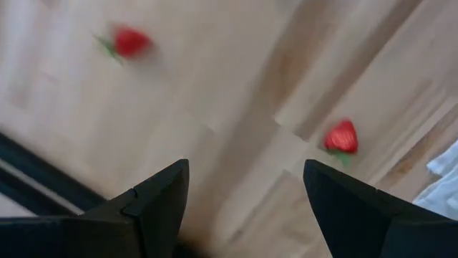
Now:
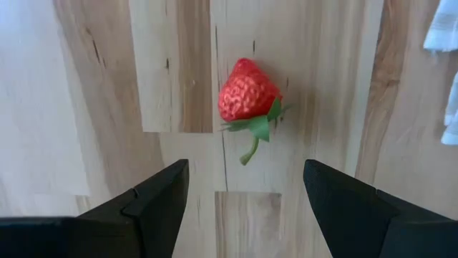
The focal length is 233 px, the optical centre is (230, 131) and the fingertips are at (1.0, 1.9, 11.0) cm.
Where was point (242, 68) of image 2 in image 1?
[348, 125]
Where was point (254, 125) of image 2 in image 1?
[340, 155]
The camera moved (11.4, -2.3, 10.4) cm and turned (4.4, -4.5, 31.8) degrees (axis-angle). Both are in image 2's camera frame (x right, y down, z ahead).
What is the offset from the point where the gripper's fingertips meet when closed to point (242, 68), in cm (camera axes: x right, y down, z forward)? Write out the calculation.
Same point in image 1: (348, 125)
Lens distortion: small
Corrected for the turn = (348, 125) rotated by (-4.4, 4.5, -31.8) degrees = (353, 74)
Shift in x = 353 - 242 = 111 px
Pixels from centre = 353 - 230 = 123 px
Depth = (focal length * move right - pixels from centre * move ahead) / shift = (233 * 11.4 - 123 * 10.4) / 111 = (2656.2 - 1279.2) / 111 = 1377 / 111 = 12.4 cm
Right of the camera = (x - centre x) * depth / focal length = (242 - 230) * 12.4 / 233 = 0.6 cm
Down from the camera = (y - centre y) * depth / focal length = (68 - 131) * 12.4 / 233 = -3.4 cm
From the fingertips = (right, down, depth) - fingertips = (0.6, -3.4, 12.4) - (1.0, 1.9, 11.0) = (-0.4, -5.3, 1.4) cm
Is that point where the fingertips would close? no
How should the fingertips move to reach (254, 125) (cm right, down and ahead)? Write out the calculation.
Same point in image 1: (340, 155)
Lens distortion: small
Corrected for the turn = (340, 155) rotated by (-4.4, 4.5, -31.8) degrees = (363, 104)
Shift in x = 363 - 254 = 109 px
Pixels from centre = 363 - 230 = 133 px
Depth = (focal length * move right - pixels from centre * move ahead) / shift = (233 * 11.4 - 133 * 10.4) / 109 = (2656.2 - 1383.2) / 109 = 1273 / 109 = 11.7 cm
Right of the camera = (x - centre x) * depth / focal length = (254 - 230) * 11.7 / 233 = 1.2 cm
Down from the camera = (y - centre y) * depth / focal length = (125 - 131) * 11.7 / 233 = -0.3 cm
From the fingertips = (right, down, depth) - fingertips = (1.2, -0.3, 11.7) - (1.0, 1.9, 11.0) = (0.2, -2.2, 0.7) cm
Is that point where the fingertips would close? maybe
